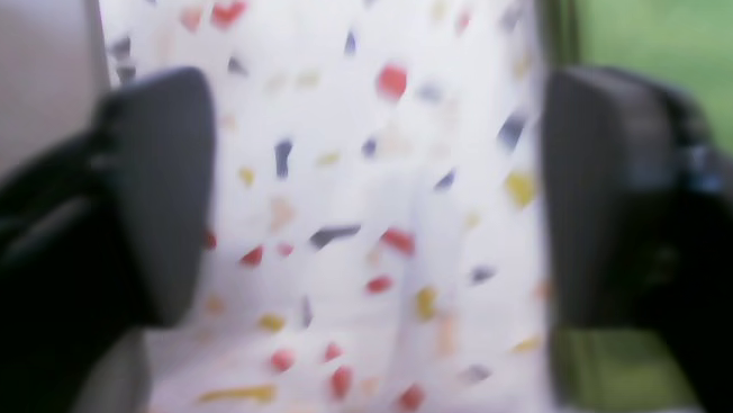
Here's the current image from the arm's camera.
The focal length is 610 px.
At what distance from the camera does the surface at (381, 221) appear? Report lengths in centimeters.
23.3cm
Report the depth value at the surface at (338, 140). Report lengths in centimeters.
22.8cm
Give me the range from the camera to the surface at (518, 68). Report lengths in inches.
8.3in
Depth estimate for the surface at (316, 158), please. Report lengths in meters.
0.231m
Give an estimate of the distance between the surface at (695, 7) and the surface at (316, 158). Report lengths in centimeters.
13.9cm
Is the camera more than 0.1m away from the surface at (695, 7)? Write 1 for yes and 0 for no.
1
